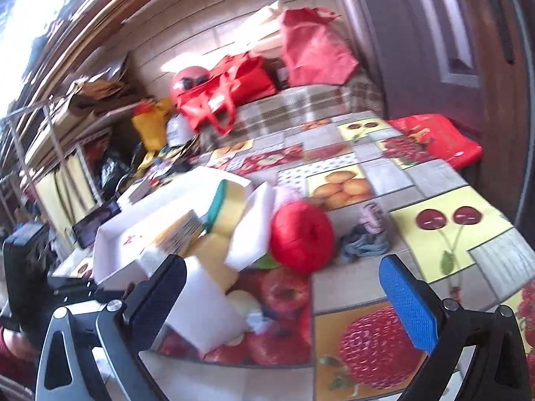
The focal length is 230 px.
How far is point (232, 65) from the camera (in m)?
0.800
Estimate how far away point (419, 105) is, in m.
0.712
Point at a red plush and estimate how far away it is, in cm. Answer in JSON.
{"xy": [301, 243], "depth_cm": 19.9}
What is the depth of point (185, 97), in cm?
86.9
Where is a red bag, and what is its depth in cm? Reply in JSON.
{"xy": [315, 55], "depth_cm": 69.8}
